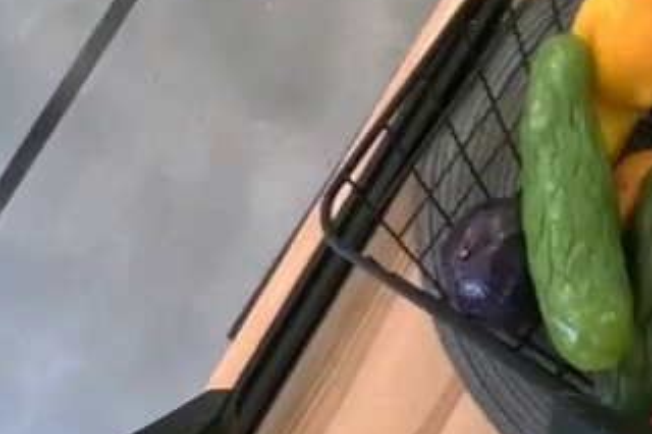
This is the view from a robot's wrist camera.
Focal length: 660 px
> I want a half-size crop that includes the cucumber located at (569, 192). Which half do I discard, left or right?
A: left
B: right
A
> Should the camera pan left to bring the cucumber to the centre of the shot?
A: yes
B: no
B
